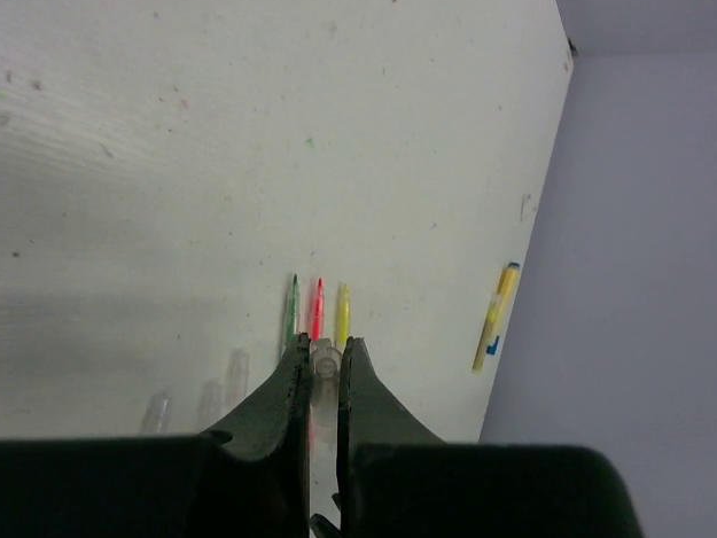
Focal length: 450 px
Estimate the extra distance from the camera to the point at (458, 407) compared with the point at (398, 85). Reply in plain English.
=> From the viewpoint, the point at (458, 407) is farther than the point at (398, 85) by approximately 29.4 cm.
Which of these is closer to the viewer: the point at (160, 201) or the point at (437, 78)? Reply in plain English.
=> When the point at (160, 201) and the point at (437, 78) are compared by distance to the camera, the closer is the point at (160, 201).
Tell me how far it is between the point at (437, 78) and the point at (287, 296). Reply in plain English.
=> The point at (437, 78) and the point at (287, 296) sit about 22.9 cm from each other.
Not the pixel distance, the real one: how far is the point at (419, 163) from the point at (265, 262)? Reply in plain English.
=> A straight line from the point at (419, 163) to the point at (265, 262) would be 18.2 cm long.
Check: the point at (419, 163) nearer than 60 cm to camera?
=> Yes.
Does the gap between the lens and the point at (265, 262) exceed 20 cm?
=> Yes.
